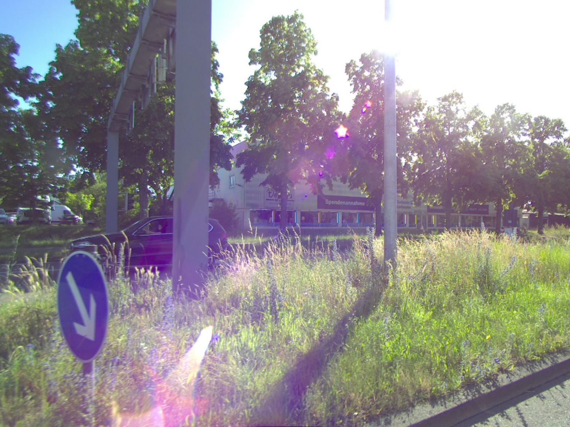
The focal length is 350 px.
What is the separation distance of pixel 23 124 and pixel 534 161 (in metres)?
55.4

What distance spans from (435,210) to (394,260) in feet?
157

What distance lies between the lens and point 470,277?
5799mm

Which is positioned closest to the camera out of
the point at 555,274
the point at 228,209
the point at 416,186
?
the point at 555,274

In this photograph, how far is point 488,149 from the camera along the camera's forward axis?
120 ft

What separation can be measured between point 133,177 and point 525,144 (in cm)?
4252

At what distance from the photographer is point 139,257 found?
10.5m

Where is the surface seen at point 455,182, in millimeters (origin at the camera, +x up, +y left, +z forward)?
(3168, -18220, 37333)

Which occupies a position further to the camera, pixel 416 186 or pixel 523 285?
pixel 416 186

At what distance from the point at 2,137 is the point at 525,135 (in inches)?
2223

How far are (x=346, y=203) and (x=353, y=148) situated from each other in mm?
17170

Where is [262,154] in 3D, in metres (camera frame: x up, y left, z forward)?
(4.13, 1.61, 25.43)

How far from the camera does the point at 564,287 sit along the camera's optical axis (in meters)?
5.98

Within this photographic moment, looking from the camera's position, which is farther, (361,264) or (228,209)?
(228,209)

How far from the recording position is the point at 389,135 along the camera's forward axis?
6.38m

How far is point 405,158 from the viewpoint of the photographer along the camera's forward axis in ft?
105

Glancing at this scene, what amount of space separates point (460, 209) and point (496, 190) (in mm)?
18064

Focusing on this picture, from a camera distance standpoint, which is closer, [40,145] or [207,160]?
[207,160]

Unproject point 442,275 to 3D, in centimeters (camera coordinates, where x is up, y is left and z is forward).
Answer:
(-103, -272, 602)

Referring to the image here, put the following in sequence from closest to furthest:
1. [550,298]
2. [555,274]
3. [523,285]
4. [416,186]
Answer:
[550,298]
[523,285]
[555,274]
[416,186]

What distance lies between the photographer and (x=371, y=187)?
29.5m

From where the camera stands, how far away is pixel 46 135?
69.2 feet

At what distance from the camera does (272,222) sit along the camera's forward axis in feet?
118
